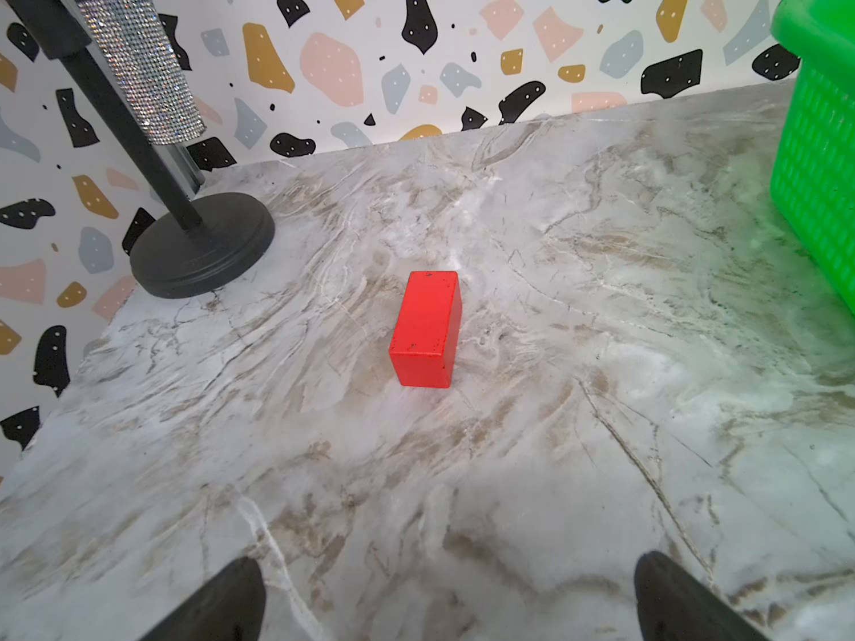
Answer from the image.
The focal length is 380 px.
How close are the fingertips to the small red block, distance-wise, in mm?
125
